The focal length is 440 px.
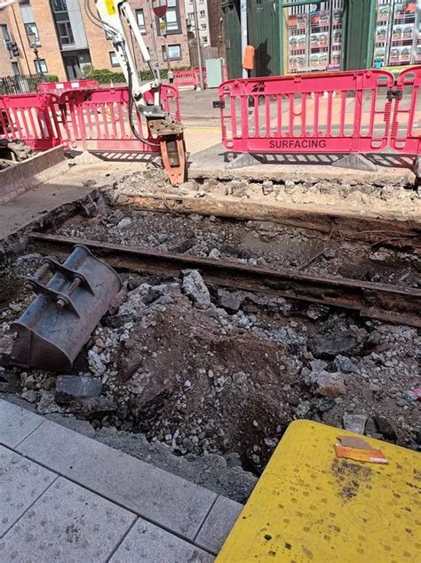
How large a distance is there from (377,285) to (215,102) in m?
5.79

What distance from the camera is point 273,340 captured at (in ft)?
14.7

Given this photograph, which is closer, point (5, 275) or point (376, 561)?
point (376, 561)

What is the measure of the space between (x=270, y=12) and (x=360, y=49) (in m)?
3.36

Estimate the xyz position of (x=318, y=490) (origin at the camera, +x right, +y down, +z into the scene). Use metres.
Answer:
(0.52, 1.01, 2.12)

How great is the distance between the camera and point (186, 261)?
5.70 m

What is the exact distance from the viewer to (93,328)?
13.9 ft

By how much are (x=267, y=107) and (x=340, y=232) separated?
3.40 metres

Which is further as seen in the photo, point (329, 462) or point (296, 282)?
point (296, 282)

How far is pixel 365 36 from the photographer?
1435 centimetres

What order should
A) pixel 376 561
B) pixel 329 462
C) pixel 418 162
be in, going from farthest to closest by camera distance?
pixel 418 162, pixel 329 462, pixel 376 561

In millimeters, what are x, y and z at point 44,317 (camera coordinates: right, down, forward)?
(-1451, 311, 3826)

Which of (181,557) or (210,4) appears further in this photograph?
(210,4)

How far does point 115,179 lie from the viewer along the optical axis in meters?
8.84

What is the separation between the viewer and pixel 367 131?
10383 millimetres

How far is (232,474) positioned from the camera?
2.94 meters

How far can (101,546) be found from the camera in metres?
2.40

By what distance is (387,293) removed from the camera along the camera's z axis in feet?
15.5

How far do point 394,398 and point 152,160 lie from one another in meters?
7.87

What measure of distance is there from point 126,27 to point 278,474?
9701 mm

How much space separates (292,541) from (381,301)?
11.1ft

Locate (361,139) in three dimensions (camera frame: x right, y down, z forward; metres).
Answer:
(2.78, -2.61, 8.02)

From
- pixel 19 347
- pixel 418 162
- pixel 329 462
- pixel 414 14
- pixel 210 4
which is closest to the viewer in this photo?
pixel 329 462
